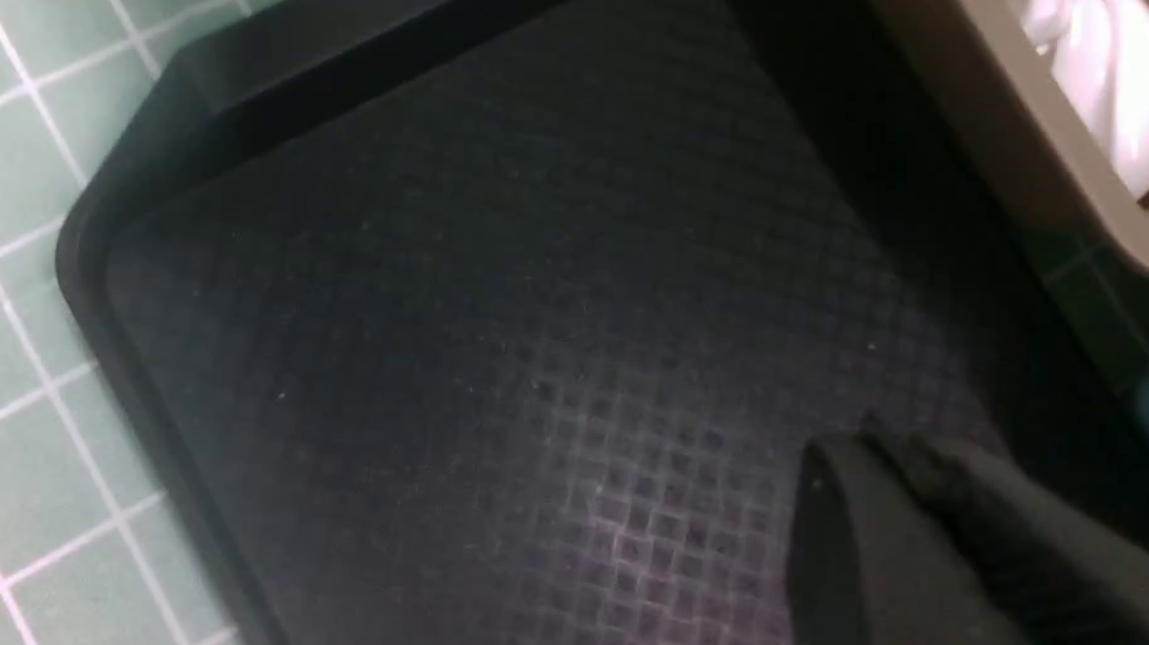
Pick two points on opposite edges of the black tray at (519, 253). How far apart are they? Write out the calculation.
Physical size: about 30.6 cm
Edge pixels: (203, 564), (977, 177)
Apparent size = sqrt((977 - 203)^2 + (564 - 177)^2) = 865 px
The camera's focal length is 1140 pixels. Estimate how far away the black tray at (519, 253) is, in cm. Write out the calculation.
Distance from the camera = focal length * physical size / apparent size = 1140 * 30.6 / 865 = 40.3 cm
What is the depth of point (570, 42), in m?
0.43
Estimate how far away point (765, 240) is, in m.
0.42
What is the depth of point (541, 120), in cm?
42.0
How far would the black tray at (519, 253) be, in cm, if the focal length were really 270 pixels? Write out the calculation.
Distance from the camera = focal length * physical size / apparent size = 270 * 30.6 / 865 = 9.6 cm
